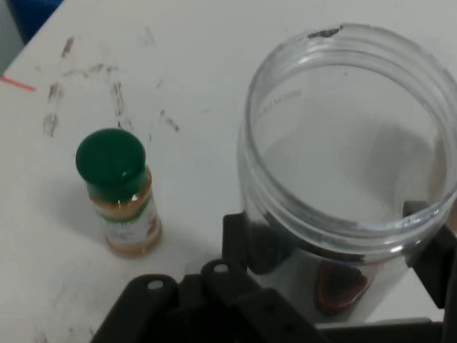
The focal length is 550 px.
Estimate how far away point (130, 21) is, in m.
0.488
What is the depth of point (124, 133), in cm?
30.3
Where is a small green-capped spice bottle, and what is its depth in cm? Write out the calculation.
Location: (111, 157)
Endpoints: (93, 203), (151, 179)
Span in pixels = √((151 − 93)² + (203 − 179)²) = 63 px
Real span ≈ 3.4 cm
Depth = focal length × real span ÷ span in pixels = 550 × 3.4 ÷ 63 = 29.7 cm
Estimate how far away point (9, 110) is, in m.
0.433
